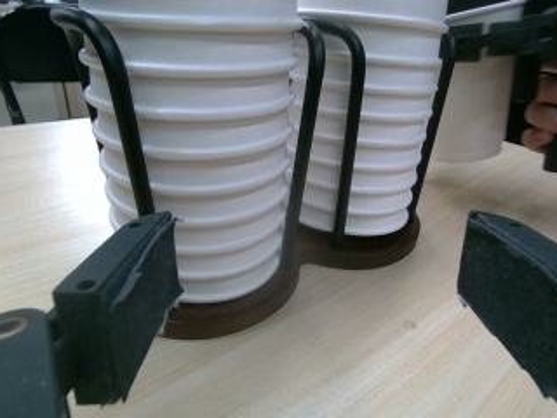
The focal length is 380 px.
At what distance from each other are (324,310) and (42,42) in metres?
0.941

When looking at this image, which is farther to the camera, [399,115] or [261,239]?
[399,115]

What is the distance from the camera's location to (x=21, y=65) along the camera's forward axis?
857 mm

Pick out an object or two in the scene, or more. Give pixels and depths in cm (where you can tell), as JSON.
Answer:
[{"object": "black wire holder", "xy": [307, 131]}, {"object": "single cup", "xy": [474, 96], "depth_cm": 27.2}]

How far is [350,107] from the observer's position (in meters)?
0.184

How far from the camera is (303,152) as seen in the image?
17.3 cm

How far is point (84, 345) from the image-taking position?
6.5 centimetres

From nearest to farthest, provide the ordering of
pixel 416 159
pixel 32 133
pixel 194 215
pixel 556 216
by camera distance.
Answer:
pixel 194 215
pixel 416 159
pixel 556 216
pixel 32 133

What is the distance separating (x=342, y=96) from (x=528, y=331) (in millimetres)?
143

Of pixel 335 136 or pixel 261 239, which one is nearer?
pixel 261 239

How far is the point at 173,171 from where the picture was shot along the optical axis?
0.142 metres

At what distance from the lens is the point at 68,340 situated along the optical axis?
0.212 feet

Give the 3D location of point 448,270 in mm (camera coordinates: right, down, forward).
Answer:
(103, 37, 228)

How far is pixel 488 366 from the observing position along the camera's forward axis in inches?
6.54

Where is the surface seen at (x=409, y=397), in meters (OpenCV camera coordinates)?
(0.053, 0.076, 0.150)

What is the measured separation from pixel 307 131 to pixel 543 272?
0.115 meters

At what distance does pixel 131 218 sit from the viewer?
0.161 m

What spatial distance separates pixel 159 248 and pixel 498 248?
0.076 m
